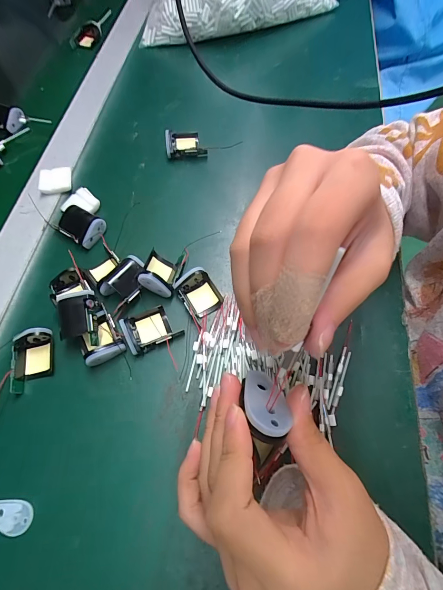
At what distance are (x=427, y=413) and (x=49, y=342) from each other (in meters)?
0.354

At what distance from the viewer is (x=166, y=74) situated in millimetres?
515

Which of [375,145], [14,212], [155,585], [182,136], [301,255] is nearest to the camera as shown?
[301,255]

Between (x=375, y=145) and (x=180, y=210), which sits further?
(x=180, y=210)

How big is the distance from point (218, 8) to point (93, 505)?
67.8 centimetres

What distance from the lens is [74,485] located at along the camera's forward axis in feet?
0.811

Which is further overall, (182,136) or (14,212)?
(182,136)

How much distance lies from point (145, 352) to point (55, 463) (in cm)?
11.3

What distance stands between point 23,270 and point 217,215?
22.2 centimetres

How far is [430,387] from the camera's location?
0.272 m

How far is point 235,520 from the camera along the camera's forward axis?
108 mm

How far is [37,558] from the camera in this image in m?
0.227

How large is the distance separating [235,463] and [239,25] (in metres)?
0.650

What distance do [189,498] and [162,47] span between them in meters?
0.650

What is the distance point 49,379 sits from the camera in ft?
0.928

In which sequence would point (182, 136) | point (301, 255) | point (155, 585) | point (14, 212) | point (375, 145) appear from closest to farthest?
point (301, 255)
point (155, 585)
point (375, 145)
point (14, 212)
point (182, 136)

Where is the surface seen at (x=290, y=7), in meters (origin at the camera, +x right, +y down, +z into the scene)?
(0.118, -0.492, 0.523)

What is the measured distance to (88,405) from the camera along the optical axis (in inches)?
10.70

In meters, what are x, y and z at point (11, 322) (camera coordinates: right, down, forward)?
(-0.208, 0.027, 0.304)

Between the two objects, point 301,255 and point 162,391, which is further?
point 162,391

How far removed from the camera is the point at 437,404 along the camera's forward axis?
0.263 meters

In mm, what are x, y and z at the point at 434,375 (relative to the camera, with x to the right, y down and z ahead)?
(184, 69, 268)

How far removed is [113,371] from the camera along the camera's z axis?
11.19 inches
